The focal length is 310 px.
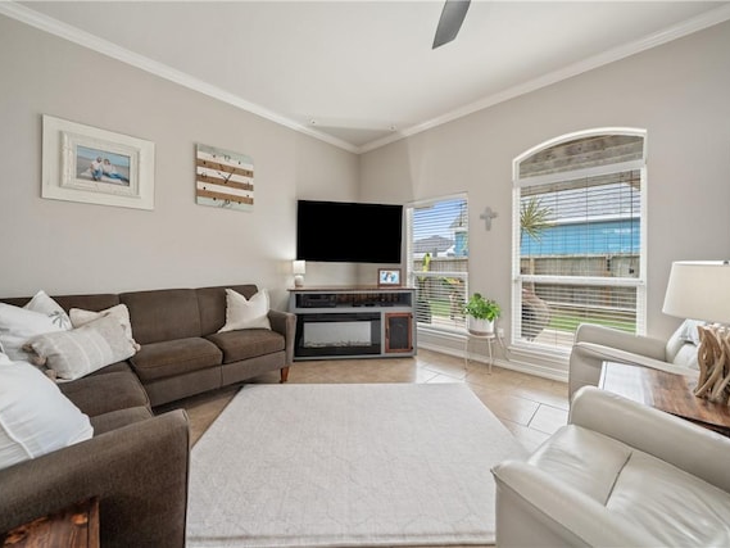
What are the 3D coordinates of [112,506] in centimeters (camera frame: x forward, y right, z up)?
(86, -72, -66)

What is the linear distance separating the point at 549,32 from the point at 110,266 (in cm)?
413

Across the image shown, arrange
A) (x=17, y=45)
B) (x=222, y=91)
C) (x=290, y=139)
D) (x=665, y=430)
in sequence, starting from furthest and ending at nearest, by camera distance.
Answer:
(x=290, y=139), (x=222, y=91), (x=17, y=45), (x=665, y=430)

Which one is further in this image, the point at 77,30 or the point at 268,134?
the point at 268,134

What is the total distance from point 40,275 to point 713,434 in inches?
155

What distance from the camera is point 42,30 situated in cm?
229

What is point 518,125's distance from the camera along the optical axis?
3.33 metres

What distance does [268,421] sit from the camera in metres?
2.22

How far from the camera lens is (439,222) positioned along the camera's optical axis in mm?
4143

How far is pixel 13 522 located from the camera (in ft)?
2.30

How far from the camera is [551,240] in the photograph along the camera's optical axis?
3.21 meters

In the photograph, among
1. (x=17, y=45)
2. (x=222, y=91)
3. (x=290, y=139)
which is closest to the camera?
(x=17, y=45)

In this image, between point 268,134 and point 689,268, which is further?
point 268,134

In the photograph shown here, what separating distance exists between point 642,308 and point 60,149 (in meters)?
4.94

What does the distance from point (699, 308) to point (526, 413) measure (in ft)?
4.85

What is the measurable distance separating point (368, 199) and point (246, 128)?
6.53ft

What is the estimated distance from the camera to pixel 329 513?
1398mm

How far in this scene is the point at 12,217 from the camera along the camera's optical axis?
2.19 meters

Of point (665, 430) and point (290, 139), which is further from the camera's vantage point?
point (290, 139)

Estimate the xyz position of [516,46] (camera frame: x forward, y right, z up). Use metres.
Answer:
(2.65, 1.28, 1.92)

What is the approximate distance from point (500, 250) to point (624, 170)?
1.23 m

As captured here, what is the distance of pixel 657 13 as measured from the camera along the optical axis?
2.32 meters

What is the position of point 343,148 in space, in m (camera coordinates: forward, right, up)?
(4.72, -0.34, 1.92)
